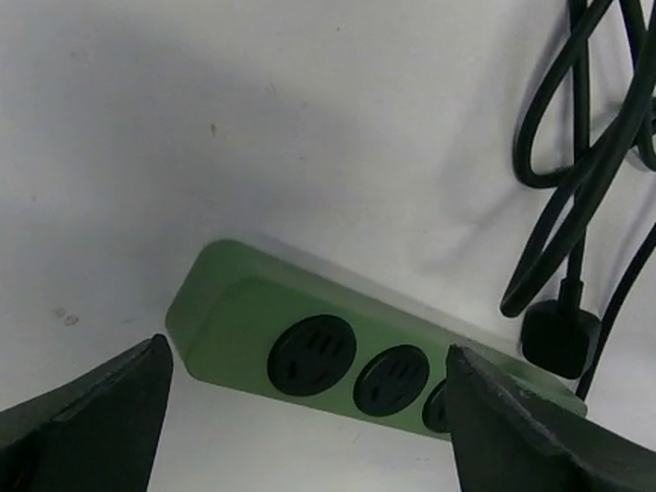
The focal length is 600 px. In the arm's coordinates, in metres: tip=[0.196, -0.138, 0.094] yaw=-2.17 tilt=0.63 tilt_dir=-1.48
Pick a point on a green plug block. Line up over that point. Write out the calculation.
Green plug block: at (243, 296)
Where the gripper would land: (200, 232)
Error right in the picture ≈ 0.005 m
Error up in the picture ≈ -0.014 m
Picture right, in the arm's axes = (cos(yaw), sin(yaw)) = (cos(-2.17), sin(-2.17)) = (-0.564, -0.826)
Picture up, in the arm's axes = (-sin(yaw), cos(yaw)) = (0.826, -0.564)
Move = error right · picture right + error up · picture up = 0.005 · (-0.564, -0.826) + (-0.014) · (0.826, -0.564) = (-0.014, 0.004) m
Target = tip + move = (0.196, -0.138) + (-0.014, 0.004) = (0.182, -0.134) m
Length of the move = √((-0.014)² + 0.004²) = 0.015 m
Lined up already (within 0.02 m)? 0.015 < 0.02, so yes
